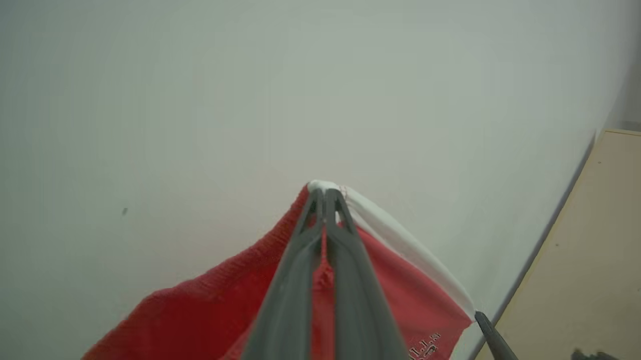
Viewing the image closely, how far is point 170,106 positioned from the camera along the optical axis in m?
0.258

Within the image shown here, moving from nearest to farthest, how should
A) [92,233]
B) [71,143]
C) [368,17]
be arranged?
1. [71,143]
2. [92,233]
3. [368,17]

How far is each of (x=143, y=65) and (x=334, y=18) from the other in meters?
0.227

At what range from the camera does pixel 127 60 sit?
236mm

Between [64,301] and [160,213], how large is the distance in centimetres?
13.3

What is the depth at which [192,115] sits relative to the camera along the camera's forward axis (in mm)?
271

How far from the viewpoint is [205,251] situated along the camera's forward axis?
303 millimetres

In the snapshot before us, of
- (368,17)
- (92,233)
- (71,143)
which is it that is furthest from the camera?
(368,17)

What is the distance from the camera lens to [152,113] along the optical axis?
250mm

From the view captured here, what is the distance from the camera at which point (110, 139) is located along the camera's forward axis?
0.236 m

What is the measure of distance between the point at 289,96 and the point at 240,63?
0.067m

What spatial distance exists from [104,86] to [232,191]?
162 millimetres

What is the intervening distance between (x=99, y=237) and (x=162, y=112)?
14.8 cm

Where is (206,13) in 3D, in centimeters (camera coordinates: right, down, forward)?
(-12.7, -19.5, 26.0)

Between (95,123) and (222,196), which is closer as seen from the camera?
(95,123)

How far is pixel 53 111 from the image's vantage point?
20.7 cm

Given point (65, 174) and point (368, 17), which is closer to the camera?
point (65, 174)

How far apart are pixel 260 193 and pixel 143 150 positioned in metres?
0.135

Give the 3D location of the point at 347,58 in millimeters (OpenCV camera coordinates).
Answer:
(34, -173, 318)

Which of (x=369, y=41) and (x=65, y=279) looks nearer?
(x=65, y=279)

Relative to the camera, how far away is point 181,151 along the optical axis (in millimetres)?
270

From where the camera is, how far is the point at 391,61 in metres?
0.340

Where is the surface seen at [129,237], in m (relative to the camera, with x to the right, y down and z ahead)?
(-0.213, 0.052, 0.264)
